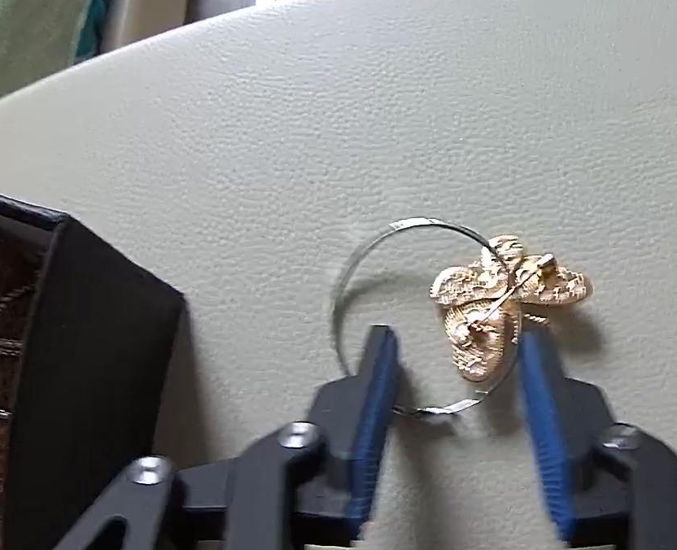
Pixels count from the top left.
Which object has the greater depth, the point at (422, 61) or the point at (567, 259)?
The point at (422, 61) is further away.
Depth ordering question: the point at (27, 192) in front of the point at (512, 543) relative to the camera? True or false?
false
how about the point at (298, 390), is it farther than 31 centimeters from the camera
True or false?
false
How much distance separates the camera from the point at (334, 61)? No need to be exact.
I'd say 16 centimeters.
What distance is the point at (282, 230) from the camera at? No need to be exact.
Maybe 14 centimeters.
